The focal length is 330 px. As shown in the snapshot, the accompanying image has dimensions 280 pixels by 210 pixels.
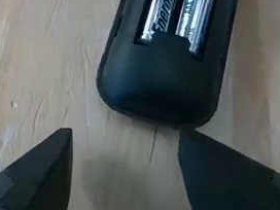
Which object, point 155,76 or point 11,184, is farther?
point 155,76

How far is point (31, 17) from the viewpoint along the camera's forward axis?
0.424 feet

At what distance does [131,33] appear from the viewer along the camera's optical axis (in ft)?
0.376

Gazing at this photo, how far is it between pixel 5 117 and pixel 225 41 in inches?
3.31

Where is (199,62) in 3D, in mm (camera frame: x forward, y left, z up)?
(115, -19, 15)

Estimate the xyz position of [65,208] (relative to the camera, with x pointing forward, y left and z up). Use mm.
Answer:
(93, 21, -29)

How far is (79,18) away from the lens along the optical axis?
0.432ft

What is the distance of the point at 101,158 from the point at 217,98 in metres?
0.046

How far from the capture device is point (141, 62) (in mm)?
112

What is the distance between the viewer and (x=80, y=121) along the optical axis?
12.1 cm

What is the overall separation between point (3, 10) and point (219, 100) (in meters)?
0.093

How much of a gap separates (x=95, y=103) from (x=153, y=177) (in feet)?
0.110

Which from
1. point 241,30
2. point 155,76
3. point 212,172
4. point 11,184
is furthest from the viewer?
point 241,30

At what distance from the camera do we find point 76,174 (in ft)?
0.381

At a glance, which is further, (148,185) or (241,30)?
(241,30)

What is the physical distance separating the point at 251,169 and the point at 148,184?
4.6 cm

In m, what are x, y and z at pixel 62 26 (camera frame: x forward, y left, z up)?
(0.130, 0.031, 0.032)

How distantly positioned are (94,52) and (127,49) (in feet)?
0.067

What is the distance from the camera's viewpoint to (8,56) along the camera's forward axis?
0.124 meters

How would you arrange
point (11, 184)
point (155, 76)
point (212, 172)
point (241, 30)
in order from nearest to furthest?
point (11, 184) → point (212, 172) → point (155, 76) → point (241, 30)

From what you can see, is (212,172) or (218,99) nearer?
(212,172)

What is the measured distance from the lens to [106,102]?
115 mm

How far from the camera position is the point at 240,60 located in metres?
0.135
